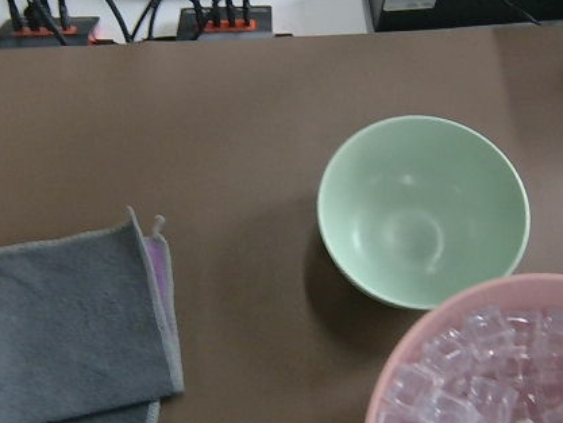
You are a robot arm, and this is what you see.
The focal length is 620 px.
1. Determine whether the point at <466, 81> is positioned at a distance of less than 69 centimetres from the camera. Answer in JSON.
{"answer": true}
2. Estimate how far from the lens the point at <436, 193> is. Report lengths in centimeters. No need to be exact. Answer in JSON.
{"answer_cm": 43}
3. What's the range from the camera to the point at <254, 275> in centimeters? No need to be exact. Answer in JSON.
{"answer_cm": 43}
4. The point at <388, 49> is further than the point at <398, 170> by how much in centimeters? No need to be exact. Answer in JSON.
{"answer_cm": 7}
